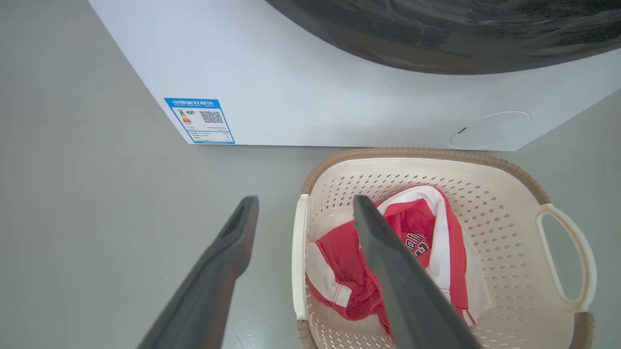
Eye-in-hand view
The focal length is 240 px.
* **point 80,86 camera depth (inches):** 18
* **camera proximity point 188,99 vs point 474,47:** point 474,47
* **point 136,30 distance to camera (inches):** 8
